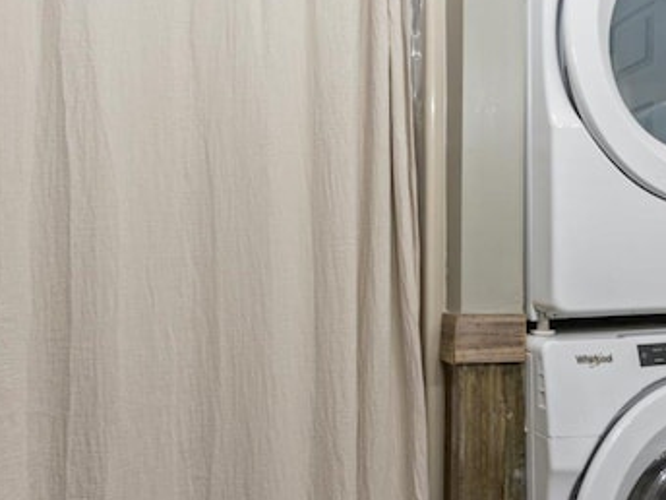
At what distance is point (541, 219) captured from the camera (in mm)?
1135

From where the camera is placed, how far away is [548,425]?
108cm

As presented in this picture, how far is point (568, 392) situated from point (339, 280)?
0.43m

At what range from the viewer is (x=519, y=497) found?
45.7 inches

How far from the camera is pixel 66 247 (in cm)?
108

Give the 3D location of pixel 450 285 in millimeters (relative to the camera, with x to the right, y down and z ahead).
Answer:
(214, 65, 1222)

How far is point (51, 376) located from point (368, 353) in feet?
1.60

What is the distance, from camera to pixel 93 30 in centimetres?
110

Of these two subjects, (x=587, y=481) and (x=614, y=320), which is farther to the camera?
(x=614, y=320)

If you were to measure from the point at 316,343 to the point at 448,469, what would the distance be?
32 cm

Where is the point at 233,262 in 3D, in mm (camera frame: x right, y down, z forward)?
(-157, 21, 1148)

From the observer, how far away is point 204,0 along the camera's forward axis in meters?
1.15

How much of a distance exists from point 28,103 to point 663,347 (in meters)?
1.08

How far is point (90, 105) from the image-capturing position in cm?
109

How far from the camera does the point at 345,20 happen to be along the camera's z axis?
1212mm

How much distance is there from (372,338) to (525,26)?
2.03 feet

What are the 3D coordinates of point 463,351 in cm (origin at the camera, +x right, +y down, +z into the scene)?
(22, 17, 115)

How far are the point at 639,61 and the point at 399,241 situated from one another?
56cm

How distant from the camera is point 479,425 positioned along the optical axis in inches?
45.6
